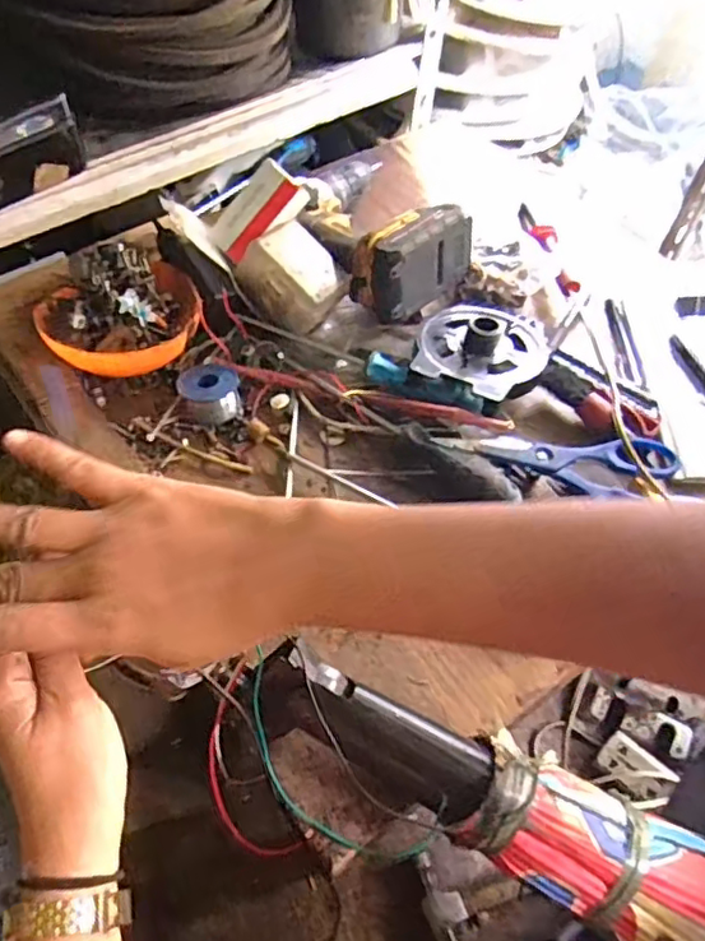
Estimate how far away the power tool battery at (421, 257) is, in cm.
67.3
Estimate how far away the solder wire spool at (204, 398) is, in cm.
64.5
